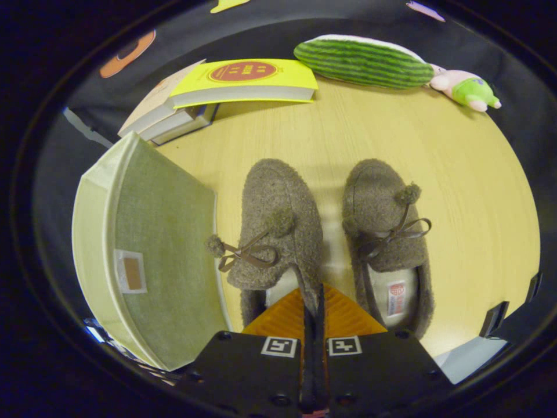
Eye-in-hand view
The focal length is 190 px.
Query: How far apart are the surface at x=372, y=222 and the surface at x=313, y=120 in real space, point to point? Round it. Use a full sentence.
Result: The surface at x=372, y=222 and the surface at x=313, y=120 are 0.25 metres apart.
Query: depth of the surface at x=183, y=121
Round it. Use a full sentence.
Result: Measured from the camera, the surface at x=183, y=121 is 0.32 metres away.
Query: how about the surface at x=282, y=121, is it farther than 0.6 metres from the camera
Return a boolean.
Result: False
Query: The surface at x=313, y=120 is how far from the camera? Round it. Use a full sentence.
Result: The surface at x=313, y=120 lies at roughly 0.31 metres from the camera.
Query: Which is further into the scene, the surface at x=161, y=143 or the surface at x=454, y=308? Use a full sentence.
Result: Between the surface at x=161, y=143 and the surface at x=454, y=308, the greater distance from the camera belongs to the surface at x=161, y=143.
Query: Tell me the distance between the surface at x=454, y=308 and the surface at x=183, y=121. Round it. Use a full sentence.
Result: Going straight from the surface at x=454, y=308 to the surface at x=183, y=121 covers 0.61 metres.
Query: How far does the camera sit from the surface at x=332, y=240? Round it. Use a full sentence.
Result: Relative to the camera, the surface at x=332, y=240 sits at a depth of 0.23 metres.
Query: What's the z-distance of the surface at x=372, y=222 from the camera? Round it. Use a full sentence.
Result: The camera sees the surface at x=372, y=222 at a depth of 0.16 metres.
